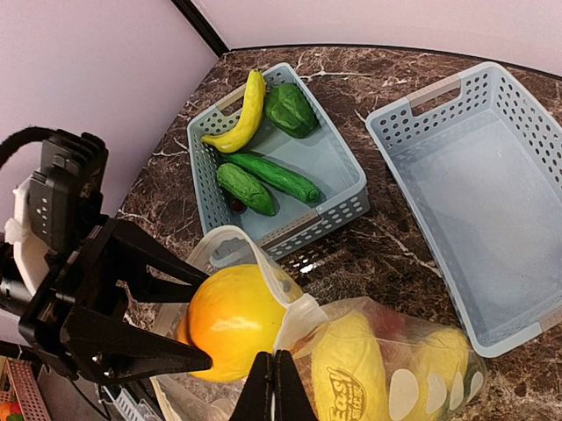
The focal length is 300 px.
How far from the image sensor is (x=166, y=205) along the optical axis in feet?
1.891

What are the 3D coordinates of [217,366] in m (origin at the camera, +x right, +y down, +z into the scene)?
(-0.030, 0.084, 0.147)

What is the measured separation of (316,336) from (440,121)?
33.7cm

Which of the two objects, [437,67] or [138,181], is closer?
[437,67]

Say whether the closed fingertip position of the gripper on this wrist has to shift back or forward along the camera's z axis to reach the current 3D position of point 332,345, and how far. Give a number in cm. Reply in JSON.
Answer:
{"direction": "forward", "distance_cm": 7.0}

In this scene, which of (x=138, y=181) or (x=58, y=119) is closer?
(x=58, y=119)

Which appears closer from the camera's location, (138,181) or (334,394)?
(334,394)

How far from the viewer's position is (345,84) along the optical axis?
1.626 ft

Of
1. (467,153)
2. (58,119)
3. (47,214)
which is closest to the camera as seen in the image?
(47,214)

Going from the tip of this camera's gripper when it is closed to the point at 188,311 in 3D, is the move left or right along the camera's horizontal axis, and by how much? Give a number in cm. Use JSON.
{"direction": "left", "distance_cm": 4.8}

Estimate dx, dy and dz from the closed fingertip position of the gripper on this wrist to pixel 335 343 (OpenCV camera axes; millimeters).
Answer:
(36, 26, 70)

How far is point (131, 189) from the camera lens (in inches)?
26.38

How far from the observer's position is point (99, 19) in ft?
1.690

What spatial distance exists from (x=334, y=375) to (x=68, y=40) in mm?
748

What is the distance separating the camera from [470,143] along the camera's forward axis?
0.343 meters

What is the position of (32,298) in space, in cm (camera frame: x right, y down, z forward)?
(-12.7, 4.6, 11.9)

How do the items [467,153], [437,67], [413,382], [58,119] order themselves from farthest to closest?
[58,119] > [437,67] > [467,153] > [413,382]

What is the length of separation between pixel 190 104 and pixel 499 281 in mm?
724

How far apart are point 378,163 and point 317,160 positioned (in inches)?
3.72

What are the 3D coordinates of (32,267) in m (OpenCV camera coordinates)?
(-0.127, 0.030, 0.122)

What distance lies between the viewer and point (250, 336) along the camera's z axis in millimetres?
136

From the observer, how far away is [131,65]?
61.7 cm

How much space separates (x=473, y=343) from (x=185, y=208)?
1.621 feet

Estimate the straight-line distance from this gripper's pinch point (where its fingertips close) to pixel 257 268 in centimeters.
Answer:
6.4

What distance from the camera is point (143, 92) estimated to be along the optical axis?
0.664m

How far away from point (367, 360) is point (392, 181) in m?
0.281

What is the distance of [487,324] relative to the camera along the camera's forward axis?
25.2cm
